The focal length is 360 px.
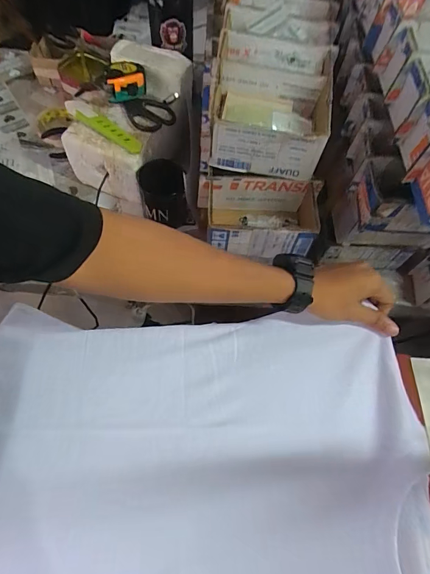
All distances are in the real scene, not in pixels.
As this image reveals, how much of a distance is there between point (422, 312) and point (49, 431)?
1.998 ft

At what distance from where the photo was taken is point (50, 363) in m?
0.411

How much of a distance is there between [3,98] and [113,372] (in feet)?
2.355

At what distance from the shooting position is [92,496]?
1.174ft

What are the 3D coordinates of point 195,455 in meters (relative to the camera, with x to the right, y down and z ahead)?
(-0.021, 0.180, 0.381)

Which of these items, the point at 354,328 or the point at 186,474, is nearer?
the point at 186,474

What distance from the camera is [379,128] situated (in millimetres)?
482

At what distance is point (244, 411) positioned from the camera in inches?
15.69

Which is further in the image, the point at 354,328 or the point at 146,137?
the point at 146,137

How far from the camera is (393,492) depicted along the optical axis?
13.77 inches

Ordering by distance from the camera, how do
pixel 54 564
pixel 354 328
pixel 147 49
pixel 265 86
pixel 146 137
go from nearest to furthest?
pixel 54 564, pixel 354 328, pixel 265 86, pixel 146 137, pixel 147 49

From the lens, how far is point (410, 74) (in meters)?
0.422

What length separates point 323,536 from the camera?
0.345 m

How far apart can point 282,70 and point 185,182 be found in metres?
0.221

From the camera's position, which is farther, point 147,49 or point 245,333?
point 147,49

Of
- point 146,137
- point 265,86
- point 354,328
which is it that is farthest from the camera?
point 146,137

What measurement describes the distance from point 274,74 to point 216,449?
1.681ft

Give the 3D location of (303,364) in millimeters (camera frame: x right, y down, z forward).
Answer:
(103, 91, 416)

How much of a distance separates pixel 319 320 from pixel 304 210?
8.84 inches

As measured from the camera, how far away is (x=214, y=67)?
510 mm

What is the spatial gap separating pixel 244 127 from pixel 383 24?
24.9 cm

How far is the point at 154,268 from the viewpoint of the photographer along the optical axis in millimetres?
313

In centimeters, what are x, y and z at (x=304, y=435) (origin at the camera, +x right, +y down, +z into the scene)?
(9.6, 16.0, 38.5)
